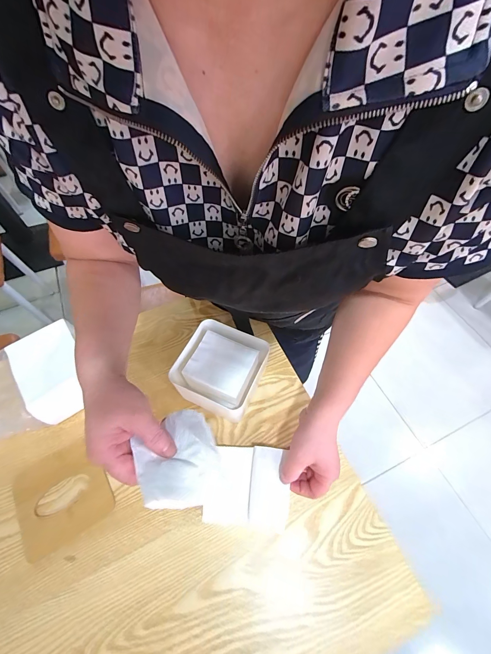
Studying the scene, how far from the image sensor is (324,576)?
15.29 inches

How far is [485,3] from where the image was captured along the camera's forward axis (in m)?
0.122

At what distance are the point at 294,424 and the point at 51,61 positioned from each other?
1.620 feet

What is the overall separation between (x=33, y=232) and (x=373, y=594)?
2.263 m

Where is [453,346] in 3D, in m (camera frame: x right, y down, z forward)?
(1.088, 0.101, 1.519)

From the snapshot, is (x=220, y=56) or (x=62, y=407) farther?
(x=62, y=407)

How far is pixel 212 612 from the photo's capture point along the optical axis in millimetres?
369

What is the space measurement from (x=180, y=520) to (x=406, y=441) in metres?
1.169

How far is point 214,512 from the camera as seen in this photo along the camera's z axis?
39.7cm

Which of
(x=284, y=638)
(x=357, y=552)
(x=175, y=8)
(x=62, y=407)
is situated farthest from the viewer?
(x=62, y=407)

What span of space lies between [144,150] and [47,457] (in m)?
0.492

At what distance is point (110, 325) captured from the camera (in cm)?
34.4

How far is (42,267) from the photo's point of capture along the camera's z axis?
1.706 m

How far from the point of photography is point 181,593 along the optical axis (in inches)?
14.85

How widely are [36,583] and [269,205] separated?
547 mm

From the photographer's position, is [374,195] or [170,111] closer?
[170,111]

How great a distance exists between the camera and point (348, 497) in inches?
17.17

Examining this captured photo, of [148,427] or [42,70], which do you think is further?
[148,427]

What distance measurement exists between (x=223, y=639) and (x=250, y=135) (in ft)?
1.766

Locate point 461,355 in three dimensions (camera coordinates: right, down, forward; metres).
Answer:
(1.109, 0.147, 1.489)

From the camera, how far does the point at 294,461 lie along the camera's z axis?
0.369m

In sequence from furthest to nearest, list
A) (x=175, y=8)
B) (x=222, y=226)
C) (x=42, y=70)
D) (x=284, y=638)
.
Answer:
1. (x=284, y=638)
2. (x=222, y=226)
3. (x=42, y=70)
4. (x=175, y=8)

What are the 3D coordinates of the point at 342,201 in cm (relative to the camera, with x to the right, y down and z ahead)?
(6.9, -8.9, 20.6)
